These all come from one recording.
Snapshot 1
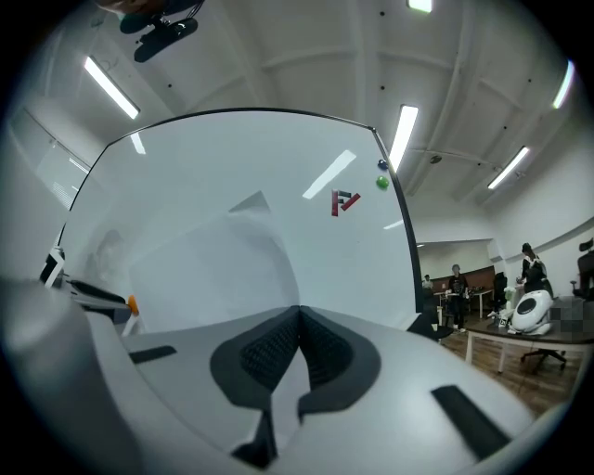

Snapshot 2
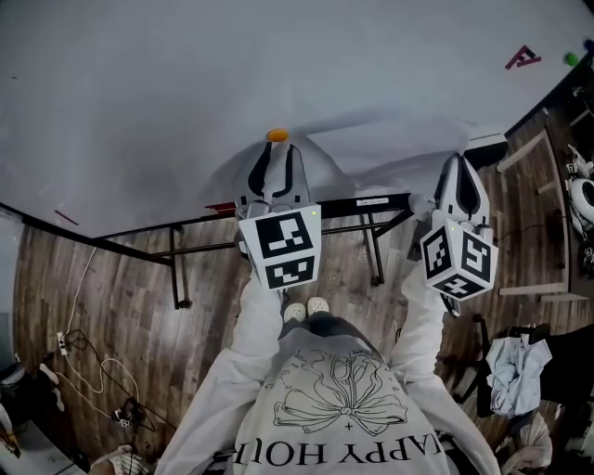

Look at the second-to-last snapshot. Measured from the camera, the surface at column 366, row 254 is 21 cm away.
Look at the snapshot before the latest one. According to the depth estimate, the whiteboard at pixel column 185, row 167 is 23 cm from the camera.
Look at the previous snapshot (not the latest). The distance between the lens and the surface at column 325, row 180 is 25 cm.
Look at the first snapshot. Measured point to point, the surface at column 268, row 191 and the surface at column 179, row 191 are 18 cm apart.
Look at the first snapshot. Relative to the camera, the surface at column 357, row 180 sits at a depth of 27 cm.
